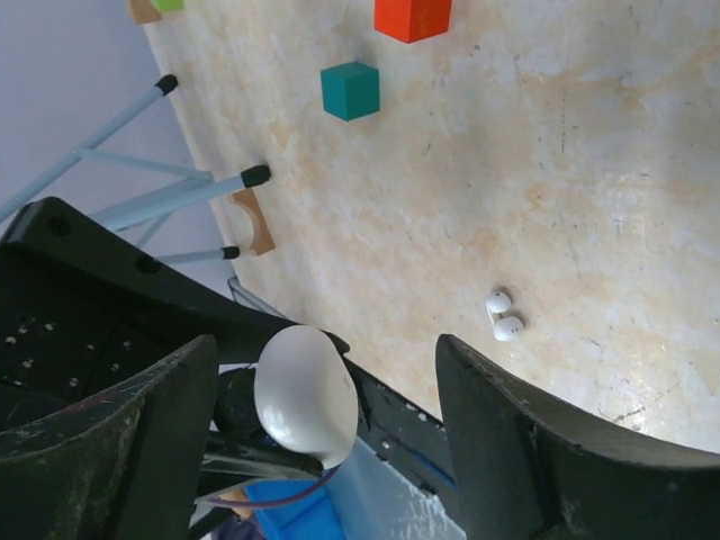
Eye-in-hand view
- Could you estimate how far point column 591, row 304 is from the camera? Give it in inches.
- I'd estimate 9.1 inches.
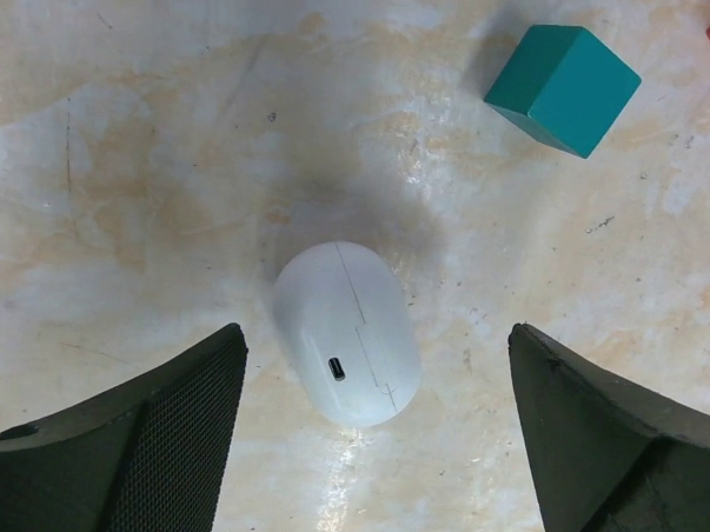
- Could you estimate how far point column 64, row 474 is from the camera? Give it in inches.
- I'd estimate 2.5 inches.
